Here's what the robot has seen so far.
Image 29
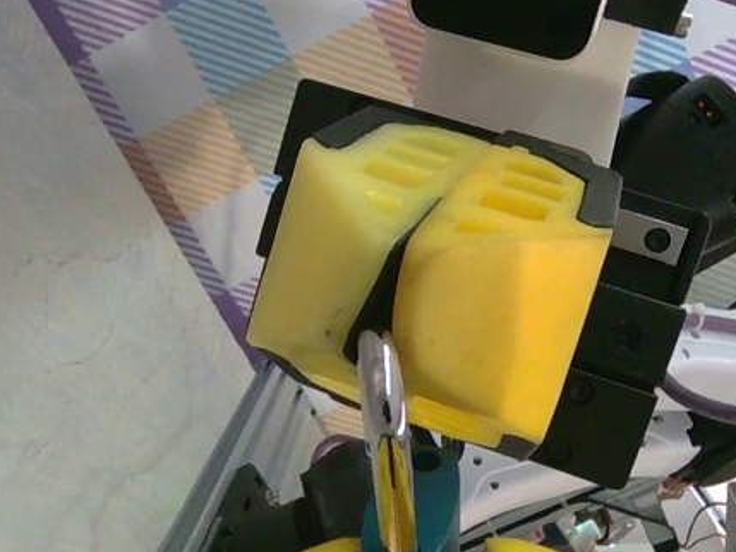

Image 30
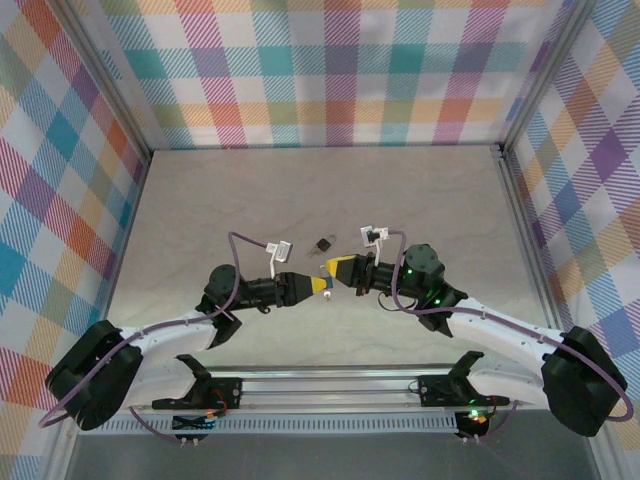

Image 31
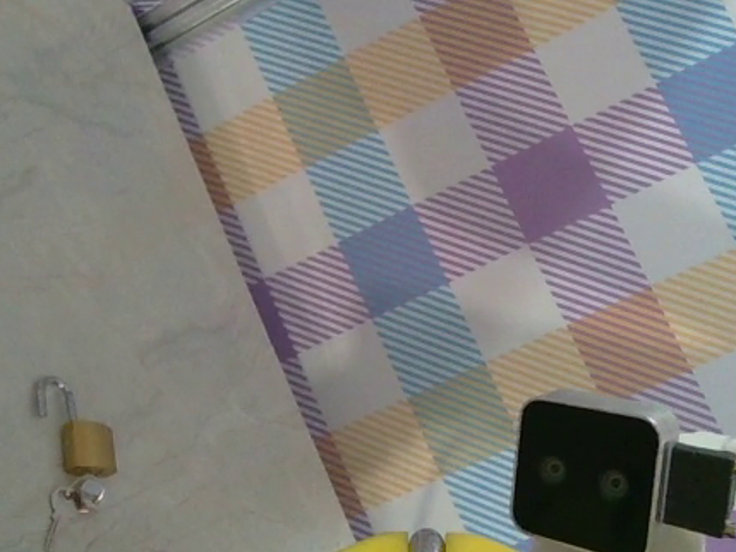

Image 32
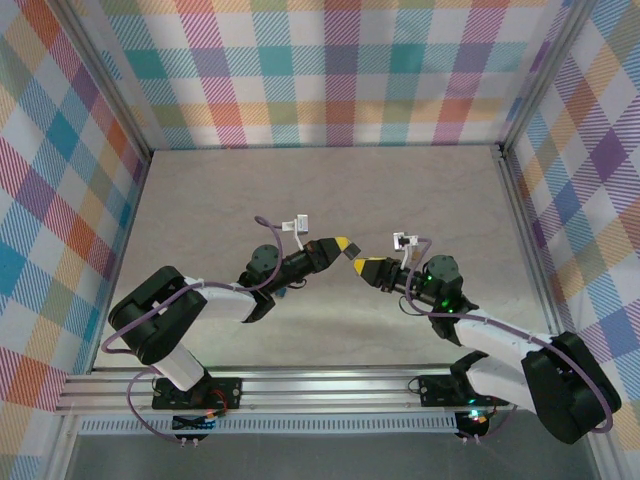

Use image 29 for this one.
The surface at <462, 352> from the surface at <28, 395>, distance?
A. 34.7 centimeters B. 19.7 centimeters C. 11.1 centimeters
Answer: A.
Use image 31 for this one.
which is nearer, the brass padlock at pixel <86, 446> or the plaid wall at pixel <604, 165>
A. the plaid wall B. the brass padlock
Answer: B.
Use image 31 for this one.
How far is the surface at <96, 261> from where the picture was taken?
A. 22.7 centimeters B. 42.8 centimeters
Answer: B.
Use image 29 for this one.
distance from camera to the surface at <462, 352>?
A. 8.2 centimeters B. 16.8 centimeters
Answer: A.
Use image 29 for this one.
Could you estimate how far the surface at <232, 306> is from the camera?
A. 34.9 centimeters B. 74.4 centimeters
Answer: B.
